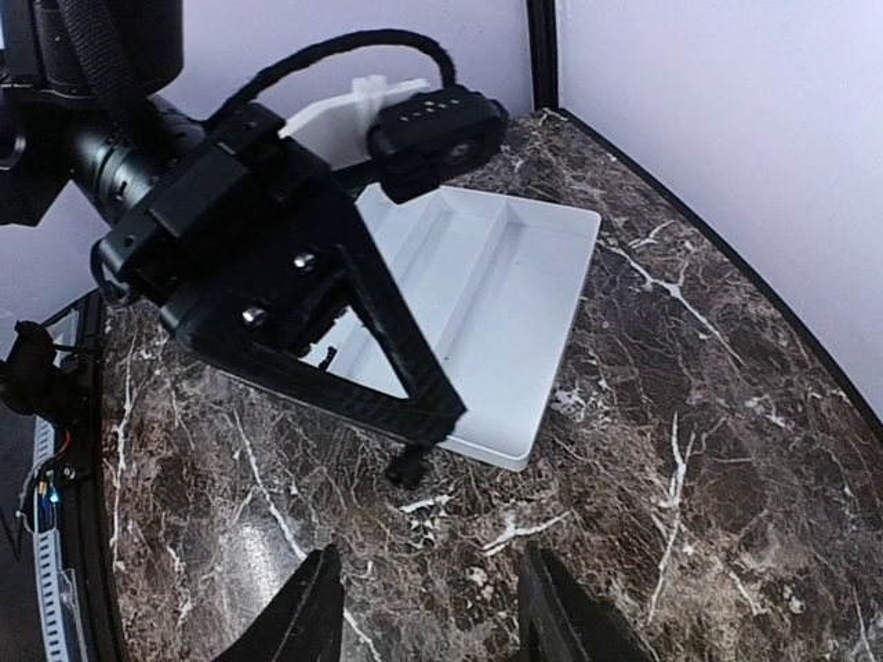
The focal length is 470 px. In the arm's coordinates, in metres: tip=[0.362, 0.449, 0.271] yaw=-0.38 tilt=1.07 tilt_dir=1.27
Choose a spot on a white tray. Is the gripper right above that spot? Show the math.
White tray: at (489, 268)
Where the gripper would land: (483, 608)
Offset right in the image ≈ 0.023 m
Offset up in the image ≈ 0.313 m
Image right, in the arm's axes = (cos(yaw), sin(yaw)) = (cos(-0.38), sin(-0.38)) = (0.929, -0.371)
Image up, in the arm's axes = (-sin(yaw), cos(yaw)) = (0.371, 0.929)
Move = offset right × image right + offset up × image up = 0.023 × (0.929, -0.371) + 0.313 × (0.371, 0.929) = (0.137, 0.282) m
Target = tip + move = (0.362, 0.449) + (0.137, 0.282) = (0.499, 0.731) m
Length of the move = √(0.137² + 0.282²) = 0.314 m
Lined up (within 0.02 m)? 0.314 ≥ 0.02, so no
